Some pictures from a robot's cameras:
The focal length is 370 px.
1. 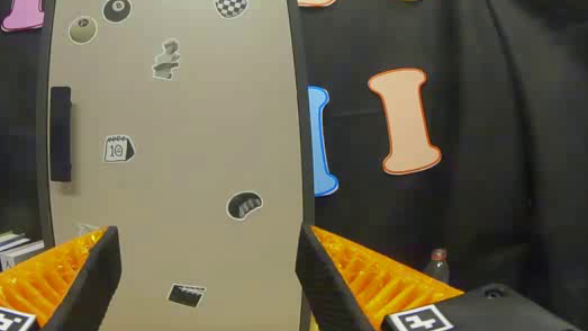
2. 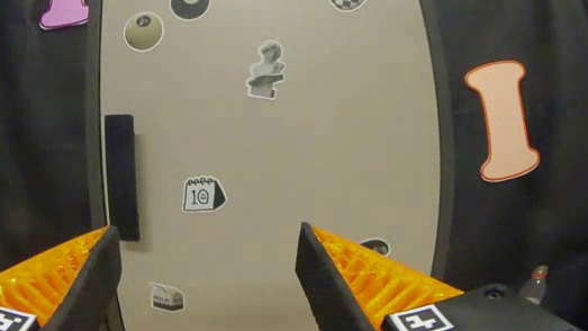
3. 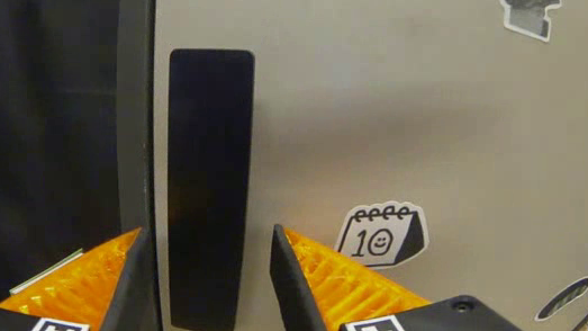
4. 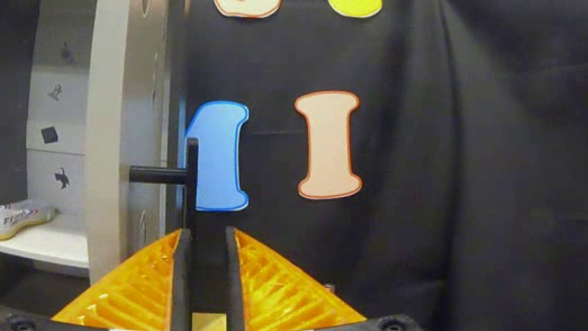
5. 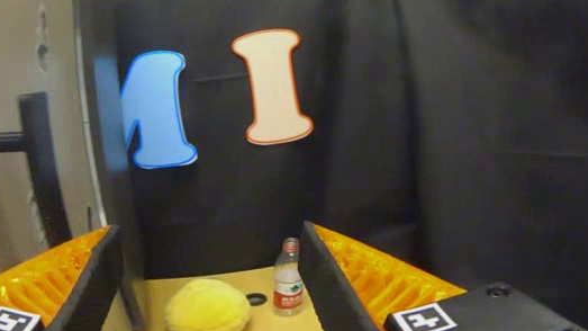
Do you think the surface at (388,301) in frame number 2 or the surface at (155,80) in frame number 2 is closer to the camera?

the surface at (388,301) in frame number 2

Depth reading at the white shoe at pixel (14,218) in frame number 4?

50.0 cm

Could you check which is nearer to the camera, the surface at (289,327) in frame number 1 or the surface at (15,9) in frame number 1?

the surface at (289,327) in frame number 1

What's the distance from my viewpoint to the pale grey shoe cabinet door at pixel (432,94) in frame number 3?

14.4 cm

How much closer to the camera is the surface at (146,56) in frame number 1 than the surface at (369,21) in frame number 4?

50.7 cm

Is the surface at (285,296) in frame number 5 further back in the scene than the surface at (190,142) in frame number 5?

nope

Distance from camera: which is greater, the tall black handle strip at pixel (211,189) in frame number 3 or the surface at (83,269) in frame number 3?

the tall black handle strip at pixel (211,189) in frame number 3

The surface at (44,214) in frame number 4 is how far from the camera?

61.8 cm

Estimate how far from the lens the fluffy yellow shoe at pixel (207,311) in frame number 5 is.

66.7 cm

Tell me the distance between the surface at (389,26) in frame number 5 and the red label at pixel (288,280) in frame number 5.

70.2 cm

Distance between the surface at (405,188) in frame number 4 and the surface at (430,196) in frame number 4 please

7.3 cm

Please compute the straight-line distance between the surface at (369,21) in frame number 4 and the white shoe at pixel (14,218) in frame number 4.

100.8 cm

